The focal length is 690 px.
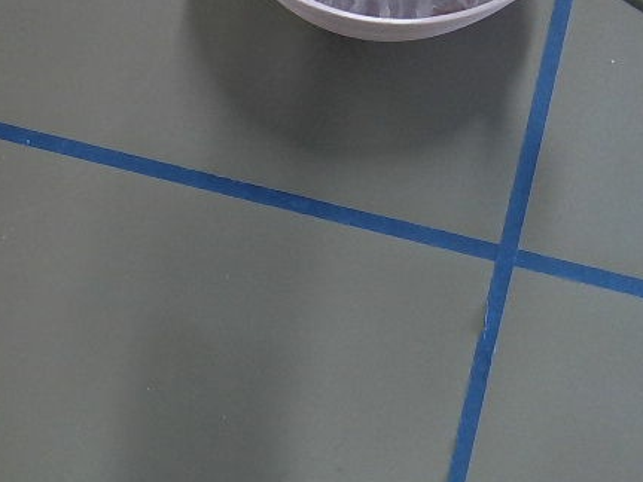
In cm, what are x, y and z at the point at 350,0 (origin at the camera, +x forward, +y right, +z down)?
(35.4, 1.5, -12.5)

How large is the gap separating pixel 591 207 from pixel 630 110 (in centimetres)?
6.1

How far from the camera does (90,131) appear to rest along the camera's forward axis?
39.9 cm

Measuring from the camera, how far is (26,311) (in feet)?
1.279

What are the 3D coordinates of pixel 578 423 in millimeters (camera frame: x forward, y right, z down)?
(390, 139, 99)

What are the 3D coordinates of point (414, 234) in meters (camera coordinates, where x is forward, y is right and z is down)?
(0.397, 0.053, -0.004)

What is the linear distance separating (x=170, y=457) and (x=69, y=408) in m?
0.064

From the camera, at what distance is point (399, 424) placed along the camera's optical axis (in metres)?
0.389

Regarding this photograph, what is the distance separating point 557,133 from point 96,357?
0.963 ft

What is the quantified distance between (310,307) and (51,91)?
0.201 meters

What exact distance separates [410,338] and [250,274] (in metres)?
0.096

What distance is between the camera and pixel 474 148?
40.1cm

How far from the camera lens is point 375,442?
388mm

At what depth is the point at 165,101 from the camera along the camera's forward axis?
40.1cm

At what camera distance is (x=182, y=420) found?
387 mm

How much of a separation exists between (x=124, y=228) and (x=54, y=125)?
0.250 feet

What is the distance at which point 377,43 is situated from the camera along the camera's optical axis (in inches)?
15.95

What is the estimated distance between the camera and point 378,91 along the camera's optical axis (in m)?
0.403
